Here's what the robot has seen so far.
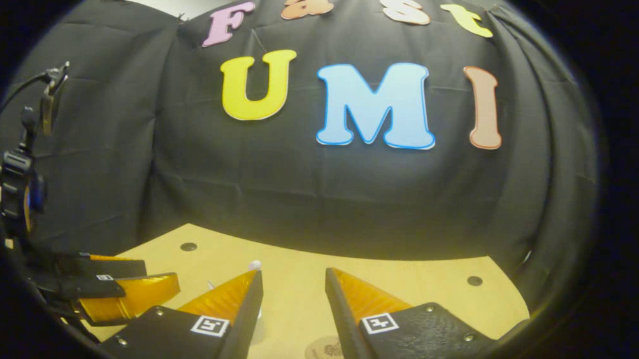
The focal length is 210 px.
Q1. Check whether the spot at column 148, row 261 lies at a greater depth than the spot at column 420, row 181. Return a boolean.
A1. false

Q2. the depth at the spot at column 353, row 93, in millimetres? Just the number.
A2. 570

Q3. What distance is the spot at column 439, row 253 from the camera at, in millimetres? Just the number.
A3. 549

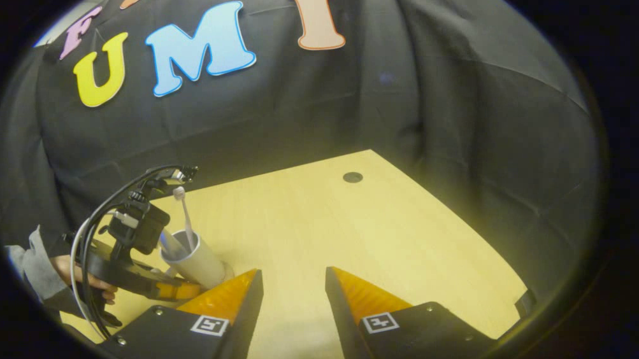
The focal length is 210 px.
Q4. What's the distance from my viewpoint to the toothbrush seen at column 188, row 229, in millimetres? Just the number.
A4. 239

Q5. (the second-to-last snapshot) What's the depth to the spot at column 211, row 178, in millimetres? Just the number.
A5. 699

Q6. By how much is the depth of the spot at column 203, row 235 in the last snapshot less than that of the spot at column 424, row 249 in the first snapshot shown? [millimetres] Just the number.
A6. 205

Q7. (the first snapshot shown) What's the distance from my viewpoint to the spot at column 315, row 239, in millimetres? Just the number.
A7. 643

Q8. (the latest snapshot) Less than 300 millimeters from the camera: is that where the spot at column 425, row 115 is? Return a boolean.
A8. false

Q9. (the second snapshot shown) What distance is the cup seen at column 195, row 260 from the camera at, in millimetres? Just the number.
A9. 215

